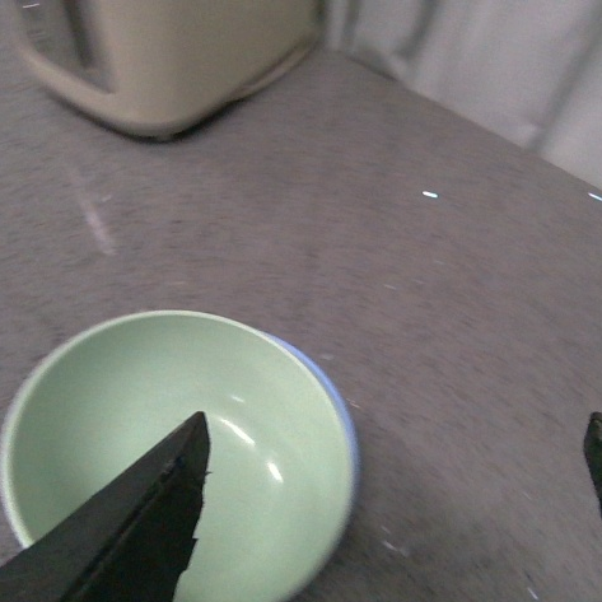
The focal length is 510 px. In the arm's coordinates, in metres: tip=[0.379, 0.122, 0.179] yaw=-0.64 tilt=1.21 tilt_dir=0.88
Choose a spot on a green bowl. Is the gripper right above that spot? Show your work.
Green bowl: at (117, 387)
Going straight down, the gripper lands at: (314, 574)
Offset right in the image ≈ -0.099 m
Offset up in the image ≈ 0.080 m
Image right, in the arm's axes = (cos(yaw), sin(yaw)) = (cos(-0.64), sin(-0.64)) = (0.802, -0.597)
Image up, in the arm's axes = (-sin(yaw), cos(yaw)) = (0.597, 0.802)
Move = offset right * image right + offset up * image up = -0.099 * (0.802, -0.597) + 0.080 * (0.597, 0.802) = (-0.032, 0.123) m
New position = tip + move = (0.379, 0.122) + (-0.032, 0.123) = (0.347, 0.245) m
Length of the move = sqrt((-0.032)^2 + 0.123^2) = 0.127 m
Lined up (within 0.02 m)? 0.127 >= 0.02, so no
